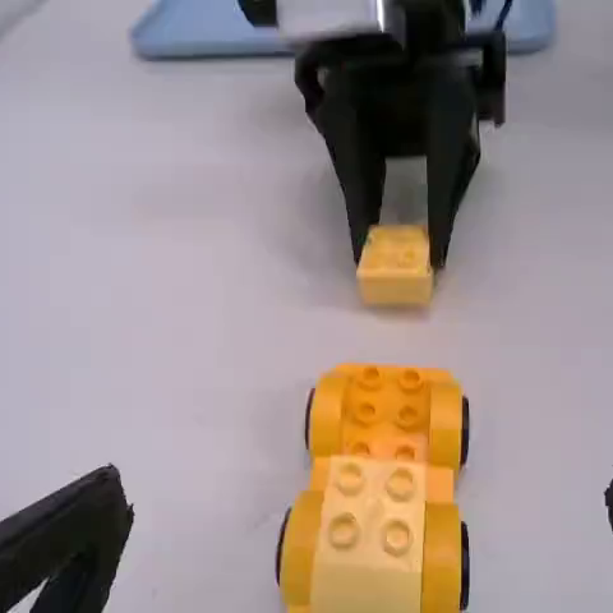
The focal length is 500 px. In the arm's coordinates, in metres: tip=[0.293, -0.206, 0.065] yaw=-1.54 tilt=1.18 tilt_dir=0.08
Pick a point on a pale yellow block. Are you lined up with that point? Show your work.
Pale yellow block: pixel (369, 529)
Where the gripper would land, going straight down: (398, 574)
Error right in the image ≈ -0.008 m
Error up in the image ≈ 0.012 m
Image right, in the arm's axes = (cos(yaw), sin(yaw)) = (cos(-1.54), sin(-1.54)) = (0.031, -1.000)
Image up, in the arm's axes = (-sin(yaw), cos(yaw)) = (1.000, 0.031)
Move = error right × image right + error up × image up = -0.008 × (0.031, -1.000) + 0.012 × (1.000, 0.031) = (0.012, 0.008) m
Goal = tip + move = (0.293, -0.206) + (0.012, 0.008) = (0.305, -0.198) m
Distance to move = √(0.012² + 0.008²) = 0.014 m
Lined up (within 0.02 m)? 0.014 < 0.02, so yes
